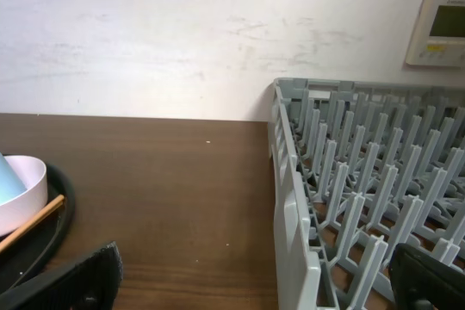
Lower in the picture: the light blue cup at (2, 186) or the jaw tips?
The jaw tips.
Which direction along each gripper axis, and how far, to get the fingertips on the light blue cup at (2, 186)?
Left by 0.277 metres; down by 0.088 metres; forward by 0.189 metres.
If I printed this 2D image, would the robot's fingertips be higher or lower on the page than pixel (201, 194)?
Lower.
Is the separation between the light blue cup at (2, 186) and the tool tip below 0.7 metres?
Yes.
